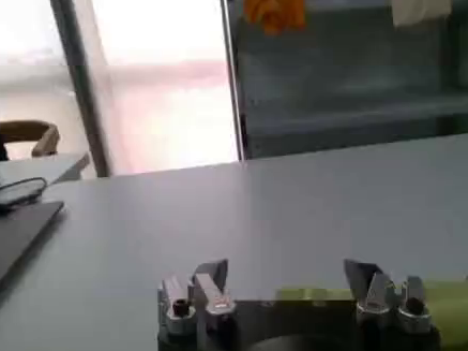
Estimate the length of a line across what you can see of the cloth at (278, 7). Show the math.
Real size ~ 17.7 cm
Edge pixels: (244, 7), (304, 7)
Apparent size = 304 - 244 = 60 px
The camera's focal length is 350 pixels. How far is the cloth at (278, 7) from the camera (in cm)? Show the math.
Depth = focal length * real size / apparent size = 350 * 17.7 / 60 = 103.2 cm
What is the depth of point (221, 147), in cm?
175.2
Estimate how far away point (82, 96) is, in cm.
162.4
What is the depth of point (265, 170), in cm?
57.5
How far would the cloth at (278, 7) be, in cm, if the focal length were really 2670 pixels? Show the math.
Depth = focal length * real size / apparent size = 2670 * 17.7 / 60 = 787.6 cm
